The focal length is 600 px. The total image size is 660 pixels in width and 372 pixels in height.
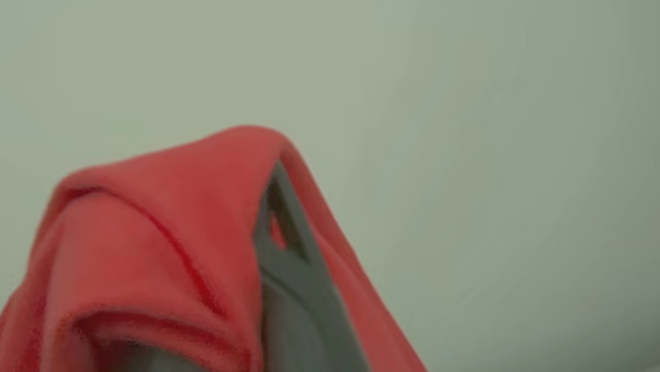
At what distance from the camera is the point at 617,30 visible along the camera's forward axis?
0.599m

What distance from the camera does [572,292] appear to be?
2.458ft

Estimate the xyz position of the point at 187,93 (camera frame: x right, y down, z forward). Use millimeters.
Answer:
(-95, -62, 393)

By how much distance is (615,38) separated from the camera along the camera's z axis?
603mm

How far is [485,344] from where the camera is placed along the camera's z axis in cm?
70.7

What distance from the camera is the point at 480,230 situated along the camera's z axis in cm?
62.3

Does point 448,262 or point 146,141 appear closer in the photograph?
point 146,141

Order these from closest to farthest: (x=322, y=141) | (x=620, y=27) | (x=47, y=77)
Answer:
1. (x=47, y=77)
2. (x=322, y=141)
3. (x=620, y=27)

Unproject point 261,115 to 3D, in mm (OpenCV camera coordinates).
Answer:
(-49, -51, 429)

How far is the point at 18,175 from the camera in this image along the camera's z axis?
366 millimetres

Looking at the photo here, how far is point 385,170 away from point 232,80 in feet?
0.548

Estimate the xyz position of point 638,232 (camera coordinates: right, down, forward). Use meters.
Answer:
(0.356, 0.051, 0.775)

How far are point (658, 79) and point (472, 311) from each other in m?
0.311

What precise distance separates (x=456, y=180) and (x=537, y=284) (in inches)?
8.42

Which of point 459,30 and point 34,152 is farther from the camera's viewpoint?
point 459,30

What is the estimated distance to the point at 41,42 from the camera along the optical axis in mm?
330

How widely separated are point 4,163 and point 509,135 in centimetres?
43.2

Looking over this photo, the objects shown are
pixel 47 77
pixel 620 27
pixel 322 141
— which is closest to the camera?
pixel 47 77

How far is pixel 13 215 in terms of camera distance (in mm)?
378

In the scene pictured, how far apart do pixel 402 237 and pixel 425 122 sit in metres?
0.112

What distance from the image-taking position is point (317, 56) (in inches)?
16.87

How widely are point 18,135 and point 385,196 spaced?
0.302 meters

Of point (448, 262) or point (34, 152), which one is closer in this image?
point (34, 152)
